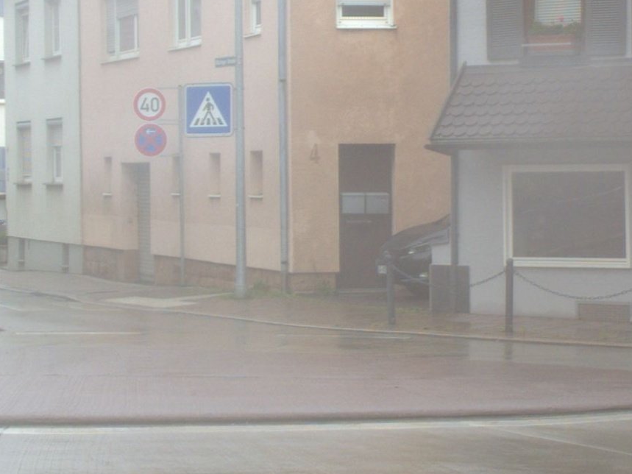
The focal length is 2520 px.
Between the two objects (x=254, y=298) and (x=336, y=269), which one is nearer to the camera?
(x=336, y=269)

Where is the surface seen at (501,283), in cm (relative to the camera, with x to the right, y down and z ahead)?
(233, 57, 3166)

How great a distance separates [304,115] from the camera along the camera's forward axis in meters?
38.5

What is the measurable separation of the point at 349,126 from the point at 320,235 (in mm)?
1953

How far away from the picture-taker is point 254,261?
4179 centimetres

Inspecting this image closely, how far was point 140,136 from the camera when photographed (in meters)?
49.7

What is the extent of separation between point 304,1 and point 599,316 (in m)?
9.55

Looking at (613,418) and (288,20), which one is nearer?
(613,418)

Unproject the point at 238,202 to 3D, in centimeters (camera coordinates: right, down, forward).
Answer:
(-130, -58, 4247)

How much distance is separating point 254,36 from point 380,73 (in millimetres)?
3689

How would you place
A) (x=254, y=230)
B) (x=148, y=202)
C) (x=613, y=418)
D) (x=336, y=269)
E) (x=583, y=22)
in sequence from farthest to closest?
(x=148, y=202), (x=254, y=230), (x=336, y=269), (x=583, y=22), (x=613, y=418)

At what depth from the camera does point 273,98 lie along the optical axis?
40382 millimetres

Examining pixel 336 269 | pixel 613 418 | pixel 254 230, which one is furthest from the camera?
pixel 254 230

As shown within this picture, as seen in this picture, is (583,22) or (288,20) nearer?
(583,22)

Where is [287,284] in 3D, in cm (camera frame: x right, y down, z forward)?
(-46, 75, 3975)

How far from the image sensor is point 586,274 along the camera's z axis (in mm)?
30862

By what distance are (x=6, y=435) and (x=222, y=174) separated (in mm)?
29426

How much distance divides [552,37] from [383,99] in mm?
7912

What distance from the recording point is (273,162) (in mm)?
40635

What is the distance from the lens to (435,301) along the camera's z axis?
34.7m

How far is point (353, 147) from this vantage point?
144ft

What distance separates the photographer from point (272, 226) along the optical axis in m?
40.5

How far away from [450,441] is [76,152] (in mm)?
41929
